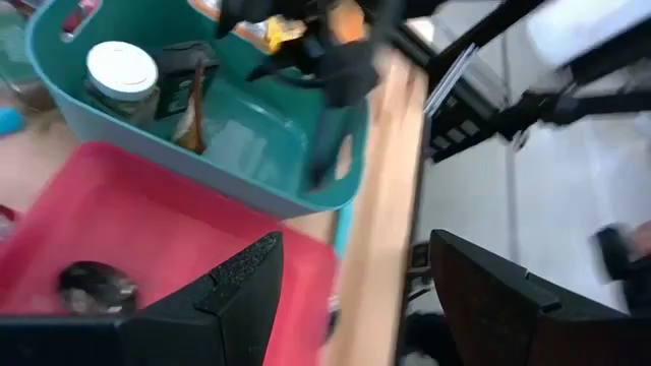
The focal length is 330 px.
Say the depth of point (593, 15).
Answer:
roughly 359.0 centimeters
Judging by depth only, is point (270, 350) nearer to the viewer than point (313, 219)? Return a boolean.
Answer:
true
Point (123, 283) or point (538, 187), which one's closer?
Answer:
point (123, 283)
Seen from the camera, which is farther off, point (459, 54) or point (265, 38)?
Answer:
point (459, 54)
